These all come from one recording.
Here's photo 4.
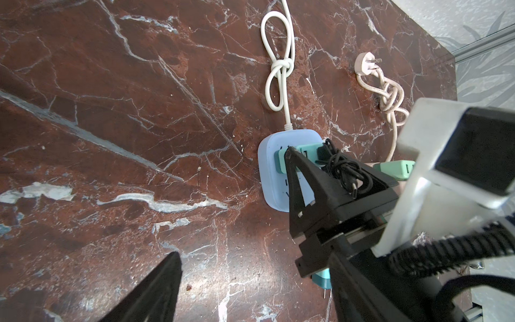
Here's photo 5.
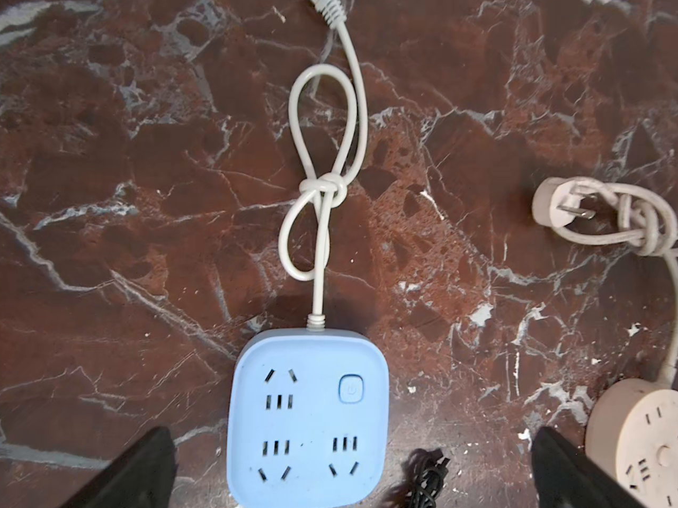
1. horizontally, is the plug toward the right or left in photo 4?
Right
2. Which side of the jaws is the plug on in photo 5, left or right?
Right
